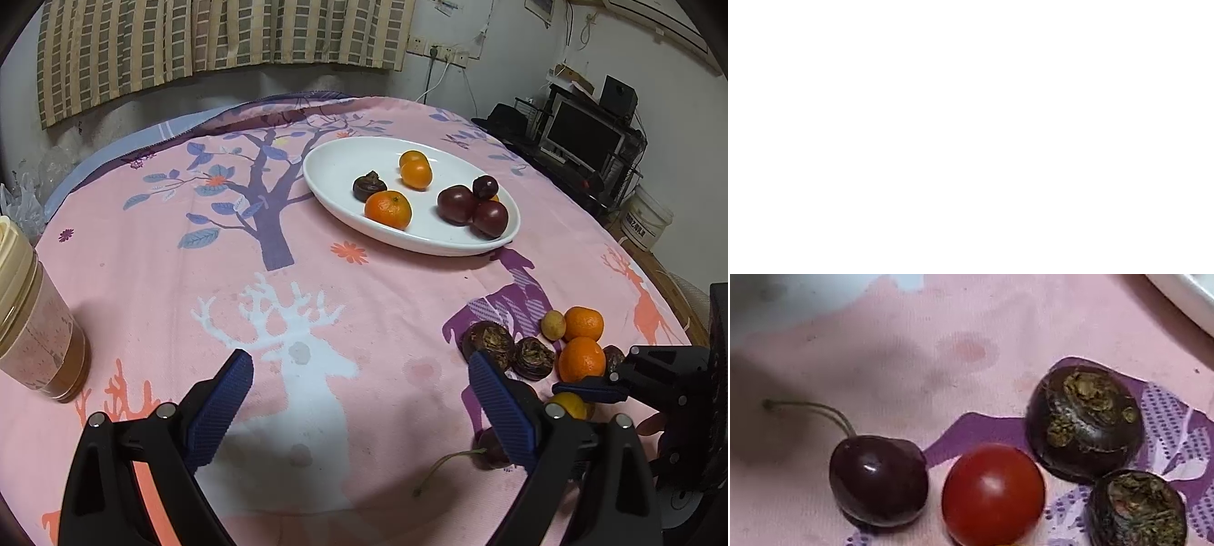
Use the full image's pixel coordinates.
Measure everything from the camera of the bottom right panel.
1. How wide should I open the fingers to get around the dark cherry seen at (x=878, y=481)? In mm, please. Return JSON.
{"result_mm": 28}
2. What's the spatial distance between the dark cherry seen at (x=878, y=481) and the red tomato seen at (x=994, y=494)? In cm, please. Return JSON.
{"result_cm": 3.1}
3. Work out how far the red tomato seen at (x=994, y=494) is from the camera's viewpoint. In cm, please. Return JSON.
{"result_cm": 12.4}
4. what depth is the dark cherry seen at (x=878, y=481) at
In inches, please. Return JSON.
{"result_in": 4.7}
